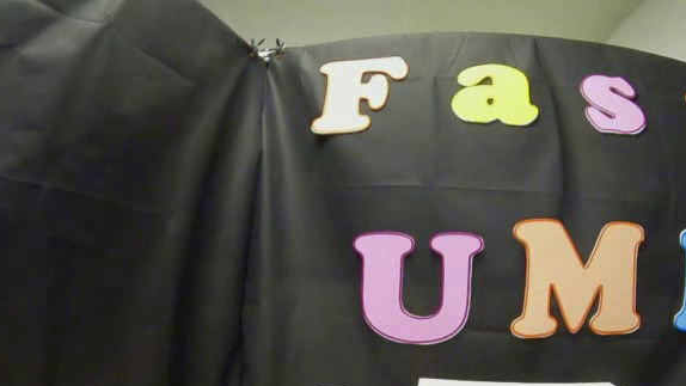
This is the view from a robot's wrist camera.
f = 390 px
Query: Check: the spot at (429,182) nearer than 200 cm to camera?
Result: Yes.
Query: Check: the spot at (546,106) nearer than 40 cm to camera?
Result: No.
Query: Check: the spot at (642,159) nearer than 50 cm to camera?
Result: No.
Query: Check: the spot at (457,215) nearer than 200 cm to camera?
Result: Yes.
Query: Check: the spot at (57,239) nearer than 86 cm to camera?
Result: Yes.
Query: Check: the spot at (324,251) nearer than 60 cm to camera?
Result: No.
